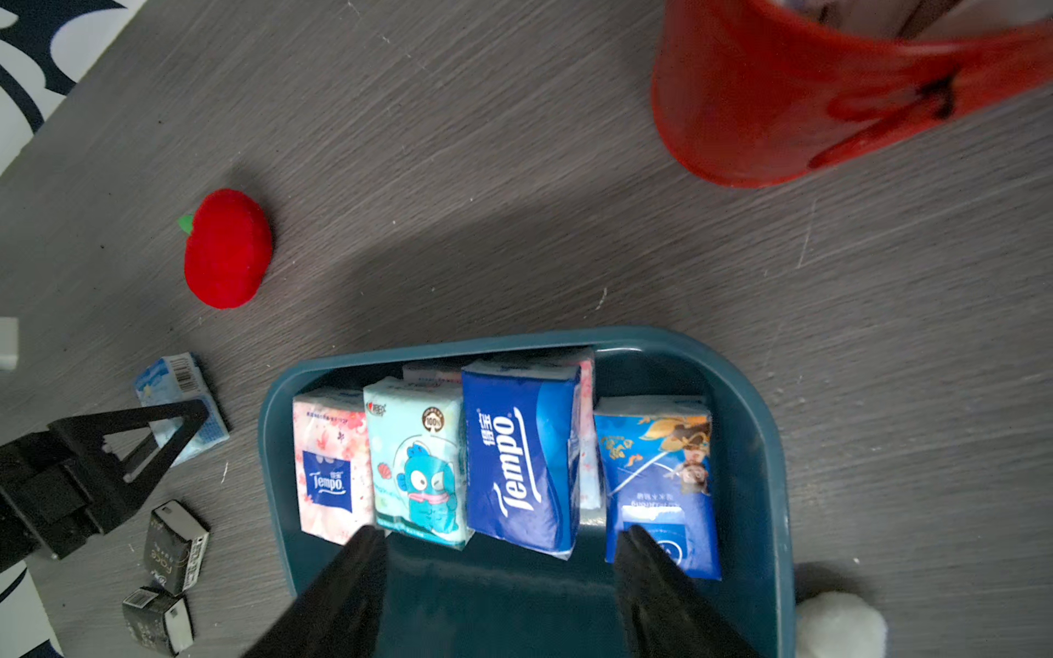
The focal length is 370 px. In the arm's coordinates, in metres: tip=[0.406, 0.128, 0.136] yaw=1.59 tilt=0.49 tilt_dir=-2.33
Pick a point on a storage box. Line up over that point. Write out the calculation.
Storage box: at (758, 456)
Where the gripper would land: (568, 441)
Error right in the image ≈ 0.066 m
Error up in the image ≈ 0.007 m (as if seen from straight overhead; perspective puts the point's pixel below the landing spot)
Image right, in the arm's axes = (cos(yaw), sin(yaw)) = (cos(1.59), sin(1.59)) = (-0.019, 1.000)
Image up, in the arm's axes = (-sin(yaw), cos(yaw)) = (-1.000, -0.019)
Move = error right × image right + error up × image up = 0.066 × (-0.019, 1.000) + 0.007 × (-1.000, -0.019) = (-0.008, 0.066) m
Target = tip + move = (0.406, 0.128) + (-0.008, 0.066) = (0.398, 0.194) m
Length of the move = √((-0.008)² + 0.066²) = 0.066 m
Lined up already (within 0.02 m)? 0.066 ≥ 0.02, so no
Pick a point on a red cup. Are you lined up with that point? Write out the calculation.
Red cup: at (799, 102)
Where the gripper would land: (568, 441)
Error right in the image ≈ 0.061 m
Error up in the image ≈ 0.104 m
Image right, in the arm's axes = (cos(yaw), sin(yaw)) = (cos(1.59), sin(1.59)) = (-0.019, 1.000)
Image up, in the arm's axes = (-sin(yaw), cos(yaw)) = (-1.000, -0.019)
Move = error right × image right + error up × image up = 0.061 × (-0.019, 1.000) + 0.104 × (-1.000, -0.019) = (-0.105, 0.059) m
Target = tip + move = (0.406, 0.128) + (-0.105, 0.059) = (0.301, 0.187) m
Length of the move = √((-0.105)² + 0.059²) = 0.120 m
Lined up (within 0.02 m)? 0.120 ≥ 0.02, so no
